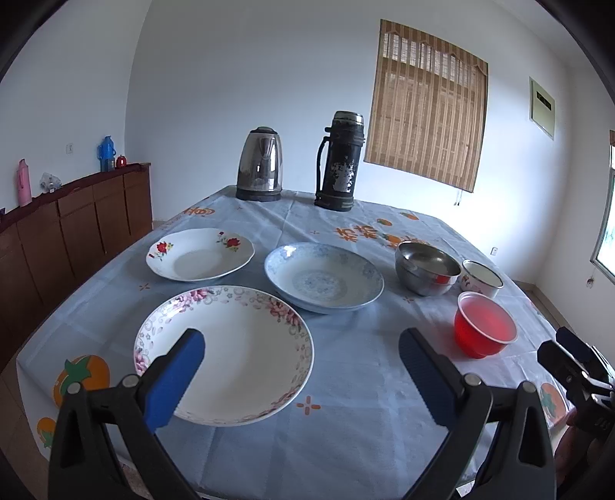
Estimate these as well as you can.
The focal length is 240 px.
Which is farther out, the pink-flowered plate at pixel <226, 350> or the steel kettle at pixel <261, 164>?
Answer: steel kettle
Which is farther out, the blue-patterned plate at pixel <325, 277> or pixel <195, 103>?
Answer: pixel <195, 103>
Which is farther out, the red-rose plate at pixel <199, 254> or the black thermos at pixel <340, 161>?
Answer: black thermos
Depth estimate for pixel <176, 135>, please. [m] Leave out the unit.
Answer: 1.846
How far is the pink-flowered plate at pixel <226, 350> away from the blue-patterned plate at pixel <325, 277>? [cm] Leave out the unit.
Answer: 20.1
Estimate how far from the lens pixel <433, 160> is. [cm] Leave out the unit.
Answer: 176.3
